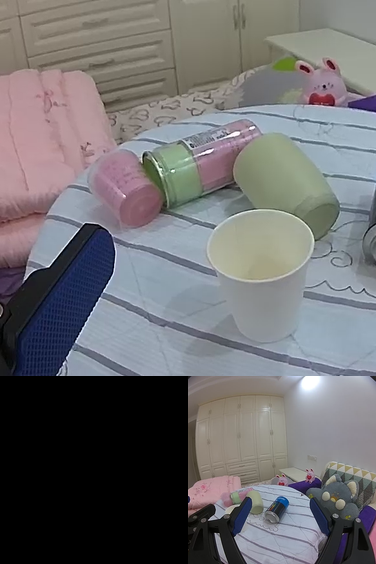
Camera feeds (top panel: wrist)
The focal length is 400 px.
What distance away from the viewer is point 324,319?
29.8 centimetres

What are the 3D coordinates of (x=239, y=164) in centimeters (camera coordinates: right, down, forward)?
(5.4, -2.4, 41.2)

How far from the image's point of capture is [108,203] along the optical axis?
16.44 inches

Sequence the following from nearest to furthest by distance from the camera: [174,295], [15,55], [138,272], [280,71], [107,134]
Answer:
[174,295]
[138,272]
[107,134]
[280,71]
[15,55]

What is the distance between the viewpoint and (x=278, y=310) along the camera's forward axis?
26.3cm

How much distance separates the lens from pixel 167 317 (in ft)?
1.07

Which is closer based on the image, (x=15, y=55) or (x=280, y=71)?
(x=280, y=71)

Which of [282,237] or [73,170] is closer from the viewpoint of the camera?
[282,237]

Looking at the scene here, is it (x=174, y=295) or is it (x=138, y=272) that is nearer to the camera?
(x=174, y=295)

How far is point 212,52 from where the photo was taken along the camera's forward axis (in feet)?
6.95

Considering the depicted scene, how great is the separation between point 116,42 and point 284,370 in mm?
1954

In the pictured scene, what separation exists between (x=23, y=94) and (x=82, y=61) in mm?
735

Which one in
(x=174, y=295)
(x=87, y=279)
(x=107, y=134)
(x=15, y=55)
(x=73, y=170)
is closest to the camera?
(x=87, y=279)

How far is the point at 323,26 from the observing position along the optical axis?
6.331 ft

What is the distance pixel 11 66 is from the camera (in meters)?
1.86

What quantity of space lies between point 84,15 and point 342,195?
180.1 centimetres

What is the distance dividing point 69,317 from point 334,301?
0.890 ft

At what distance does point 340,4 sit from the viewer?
172.6 cm

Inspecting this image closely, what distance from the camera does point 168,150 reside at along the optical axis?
0.43 m

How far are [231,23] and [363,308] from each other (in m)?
2.04

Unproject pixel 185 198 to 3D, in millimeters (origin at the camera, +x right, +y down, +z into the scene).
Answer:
(-2, 12, 438)

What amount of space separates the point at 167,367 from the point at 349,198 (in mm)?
267

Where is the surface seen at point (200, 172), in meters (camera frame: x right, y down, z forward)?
(0.014, -0.017, 0.427)
